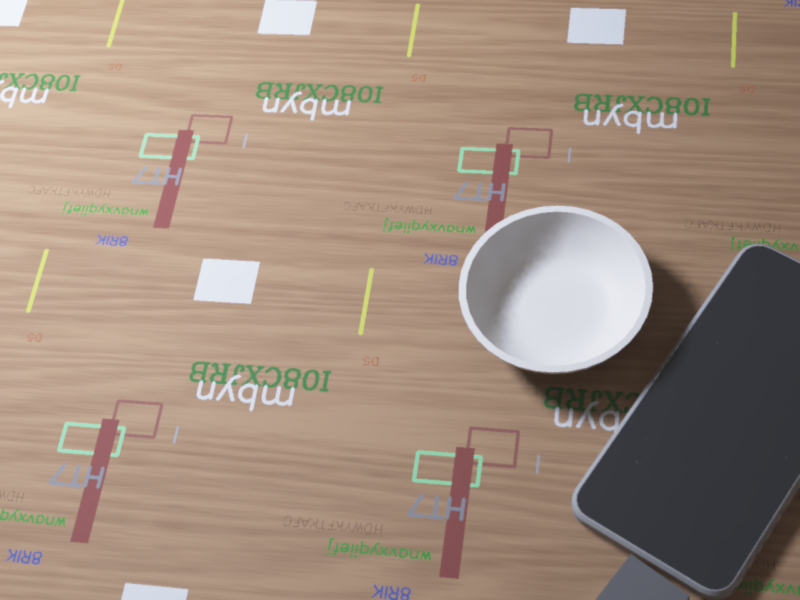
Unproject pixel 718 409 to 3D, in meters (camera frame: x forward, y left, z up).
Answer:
(0.594, -0.130, -0.045)

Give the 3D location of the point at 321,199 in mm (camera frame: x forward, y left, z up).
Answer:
(681, 37, 47)

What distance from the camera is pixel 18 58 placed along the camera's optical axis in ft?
2.454

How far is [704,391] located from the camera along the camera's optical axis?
0.599 meters

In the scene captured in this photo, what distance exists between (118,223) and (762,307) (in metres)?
0.299

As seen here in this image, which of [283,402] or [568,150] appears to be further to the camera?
[568,150]

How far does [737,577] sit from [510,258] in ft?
0.558

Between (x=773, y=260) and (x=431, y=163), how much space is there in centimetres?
16.4

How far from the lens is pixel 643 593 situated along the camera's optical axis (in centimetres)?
54.1

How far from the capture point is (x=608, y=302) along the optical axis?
2.064ft

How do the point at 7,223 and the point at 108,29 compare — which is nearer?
the point at 7,223

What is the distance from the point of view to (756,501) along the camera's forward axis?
57.2 cm

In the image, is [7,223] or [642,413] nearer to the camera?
[642,413]

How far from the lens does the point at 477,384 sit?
24.50 inches

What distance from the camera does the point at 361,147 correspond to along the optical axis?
0.693m

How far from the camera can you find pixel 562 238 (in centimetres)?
64.1

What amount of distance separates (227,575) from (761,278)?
10.14 inches
